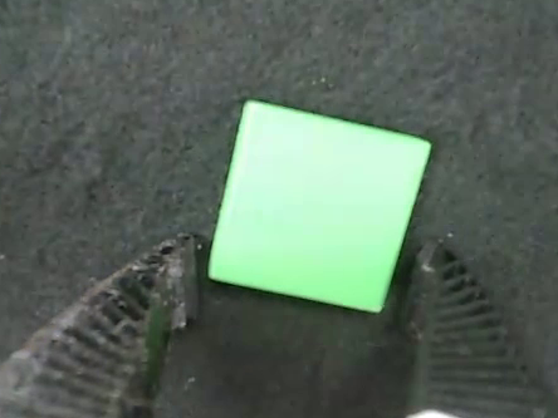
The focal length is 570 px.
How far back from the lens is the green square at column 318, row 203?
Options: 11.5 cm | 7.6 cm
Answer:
11.5 cm
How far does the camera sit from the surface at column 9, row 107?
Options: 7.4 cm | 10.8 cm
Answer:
10.8 cm
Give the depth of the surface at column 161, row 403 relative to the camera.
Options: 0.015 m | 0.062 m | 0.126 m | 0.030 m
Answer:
0.126 m
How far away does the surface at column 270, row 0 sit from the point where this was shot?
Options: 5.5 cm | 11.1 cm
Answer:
11.1 cm
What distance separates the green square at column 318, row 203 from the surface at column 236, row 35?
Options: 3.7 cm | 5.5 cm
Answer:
3.7 cm
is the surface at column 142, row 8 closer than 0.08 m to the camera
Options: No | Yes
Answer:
No
